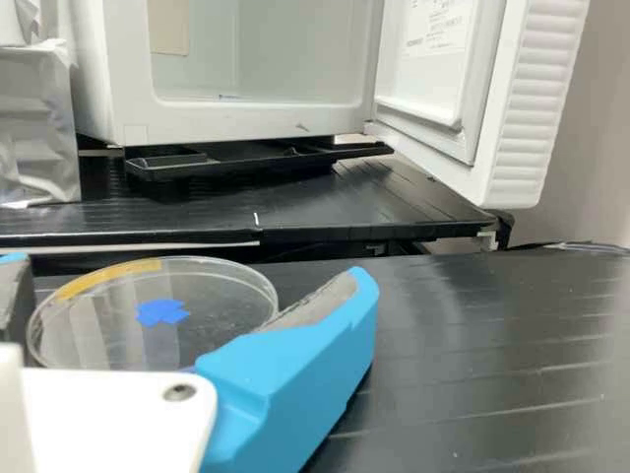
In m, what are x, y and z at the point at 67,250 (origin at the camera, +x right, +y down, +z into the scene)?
(-0.165, 0.010, 0.285)

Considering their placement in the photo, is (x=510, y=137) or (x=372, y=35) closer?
(x=510, y=137)

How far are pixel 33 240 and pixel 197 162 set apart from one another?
6.03 inches

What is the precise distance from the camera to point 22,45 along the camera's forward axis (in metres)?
0.305

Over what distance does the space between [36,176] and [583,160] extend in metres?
0.434

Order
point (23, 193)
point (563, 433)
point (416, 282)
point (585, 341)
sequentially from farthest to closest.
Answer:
point (23, 193) > point (416, 282) > point (585, 341) > point (563, 433)

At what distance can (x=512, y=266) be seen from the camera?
0.245 meters

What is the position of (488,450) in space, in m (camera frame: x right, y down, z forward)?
(0.049, 0.062, 0.124)

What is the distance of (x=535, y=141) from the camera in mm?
236

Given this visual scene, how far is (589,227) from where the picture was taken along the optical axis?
1.178 feet

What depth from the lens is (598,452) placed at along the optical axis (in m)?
0.125

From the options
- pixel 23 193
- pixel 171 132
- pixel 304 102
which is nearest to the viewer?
pixel 23 193

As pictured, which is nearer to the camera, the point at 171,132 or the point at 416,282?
the point at 416,282

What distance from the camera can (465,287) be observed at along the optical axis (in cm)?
21.8

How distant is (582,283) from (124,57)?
34.7 centimetres

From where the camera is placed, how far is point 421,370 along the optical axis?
157 mm

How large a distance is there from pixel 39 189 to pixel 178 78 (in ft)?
1.251

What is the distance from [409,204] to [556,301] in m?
0.180

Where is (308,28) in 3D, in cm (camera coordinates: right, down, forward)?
(-1.3, -27.4, 56.8)

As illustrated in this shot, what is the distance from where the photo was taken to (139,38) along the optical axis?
337 millimetres

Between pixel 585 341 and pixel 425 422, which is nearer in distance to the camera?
pixel 425 422

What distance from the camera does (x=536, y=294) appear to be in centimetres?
21.5

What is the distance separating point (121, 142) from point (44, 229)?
96 mm
